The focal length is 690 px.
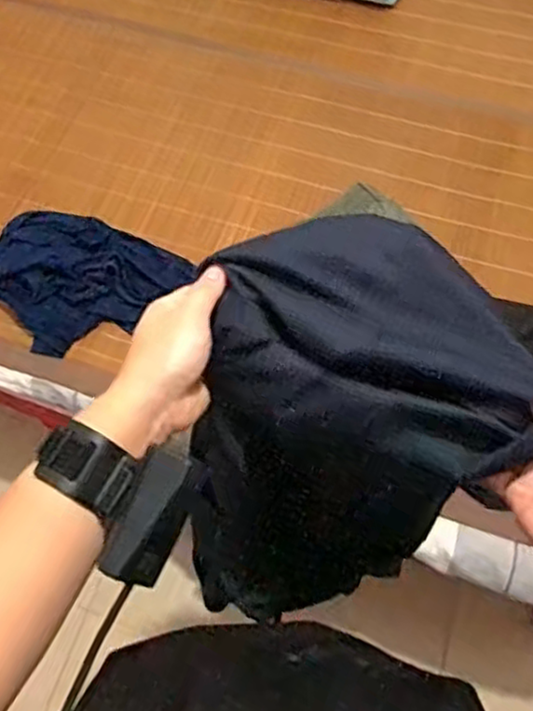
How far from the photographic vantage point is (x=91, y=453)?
39.4cm

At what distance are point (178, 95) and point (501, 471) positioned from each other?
1023 millimetres

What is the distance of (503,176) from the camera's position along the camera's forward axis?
1.194m

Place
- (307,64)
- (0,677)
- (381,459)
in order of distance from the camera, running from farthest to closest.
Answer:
(307,64), (381,459), (0,677)

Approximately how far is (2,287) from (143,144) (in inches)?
14.30

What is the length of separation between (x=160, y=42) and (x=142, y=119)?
0.198 meters

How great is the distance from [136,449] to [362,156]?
934mm

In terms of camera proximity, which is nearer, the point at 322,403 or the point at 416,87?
the point at 322,403

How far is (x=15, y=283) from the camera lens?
1043 millimetres

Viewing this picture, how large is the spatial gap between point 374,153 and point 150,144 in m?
0.402

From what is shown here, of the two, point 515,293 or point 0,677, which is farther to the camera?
point 515,293

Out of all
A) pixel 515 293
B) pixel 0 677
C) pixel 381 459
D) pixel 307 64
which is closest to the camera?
pixel 0 677

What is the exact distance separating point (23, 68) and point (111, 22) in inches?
7.88

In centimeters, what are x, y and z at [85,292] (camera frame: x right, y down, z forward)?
(-27.2, -9.7, 103.5)

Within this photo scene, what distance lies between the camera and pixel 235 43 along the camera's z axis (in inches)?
50.53

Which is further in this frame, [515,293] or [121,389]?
[515,293]

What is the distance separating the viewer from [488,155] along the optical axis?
119.8 centimetres

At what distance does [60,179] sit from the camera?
3.893ft

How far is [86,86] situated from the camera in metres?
1.250

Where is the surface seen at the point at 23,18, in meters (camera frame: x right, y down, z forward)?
(-0.496, -0.686, 1.325)

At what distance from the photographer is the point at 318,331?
42.9 cm

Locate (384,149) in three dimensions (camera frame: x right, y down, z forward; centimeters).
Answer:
(21.0, -36.7, 120.1)

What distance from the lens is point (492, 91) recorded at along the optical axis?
121.8 cm
